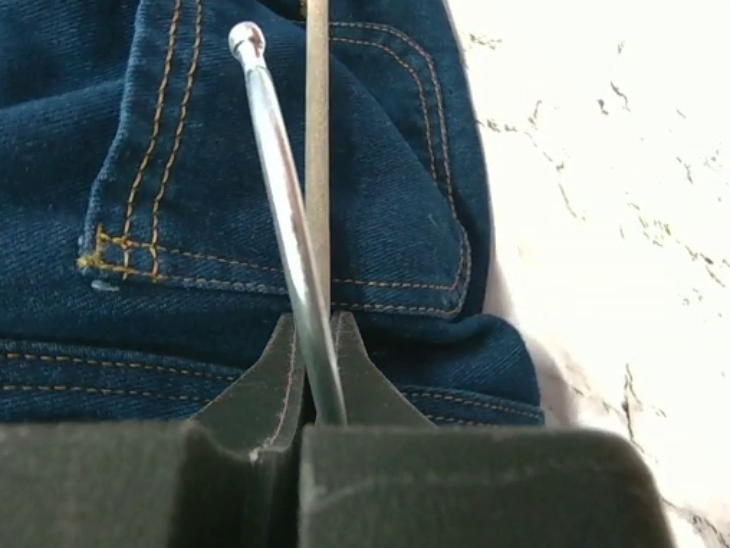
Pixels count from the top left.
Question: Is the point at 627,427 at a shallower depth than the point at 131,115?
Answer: No

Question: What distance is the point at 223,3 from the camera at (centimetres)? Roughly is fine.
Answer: 16 centimetres

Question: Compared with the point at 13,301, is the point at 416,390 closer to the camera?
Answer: No

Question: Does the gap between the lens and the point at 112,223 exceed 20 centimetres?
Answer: No

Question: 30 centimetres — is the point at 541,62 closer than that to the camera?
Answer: Yes

